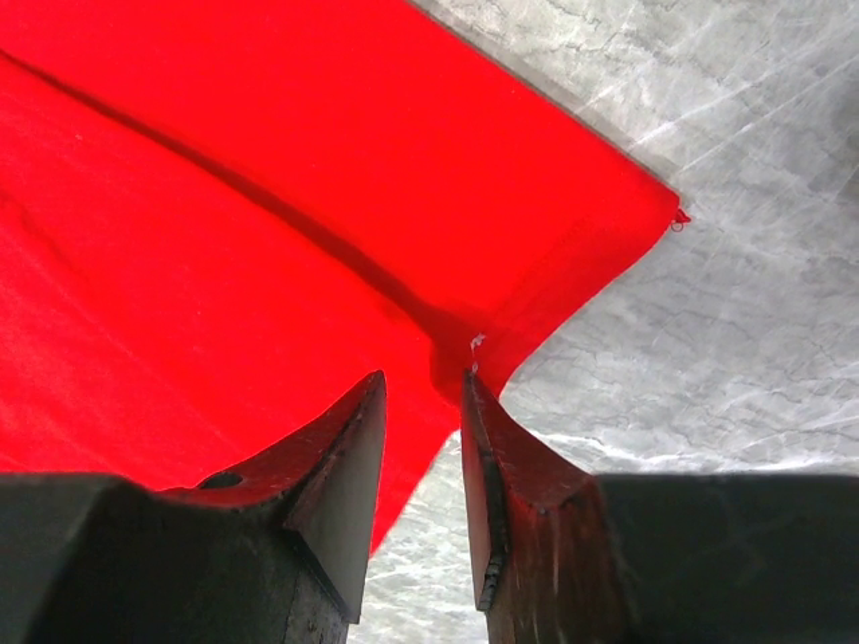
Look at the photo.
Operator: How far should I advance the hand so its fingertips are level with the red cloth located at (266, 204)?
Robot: Projected onto the approach axis, the distance from the fingertips to the red cloth comes to 6 cm.
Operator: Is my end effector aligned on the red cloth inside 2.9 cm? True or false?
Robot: False
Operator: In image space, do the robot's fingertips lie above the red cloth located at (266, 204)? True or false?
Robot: False.
